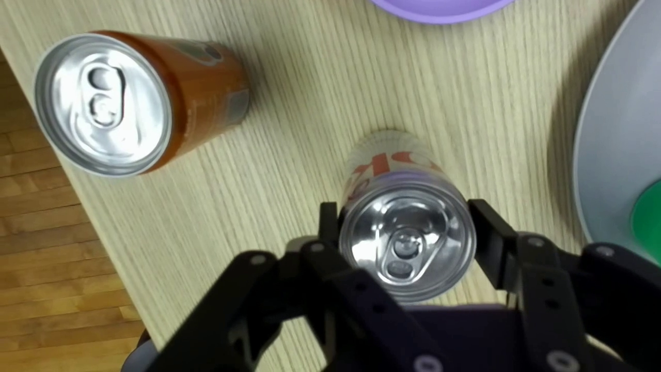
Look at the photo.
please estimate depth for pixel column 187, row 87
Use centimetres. about 15.4 centimetres
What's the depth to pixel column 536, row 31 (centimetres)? about 21.8 centimetres
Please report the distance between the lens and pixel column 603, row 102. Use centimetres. about 21.8 centimetres
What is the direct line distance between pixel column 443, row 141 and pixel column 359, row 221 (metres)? about 0.117 metres
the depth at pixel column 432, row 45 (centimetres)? about 22.5 centimetres
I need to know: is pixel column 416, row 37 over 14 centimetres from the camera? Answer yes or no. yes
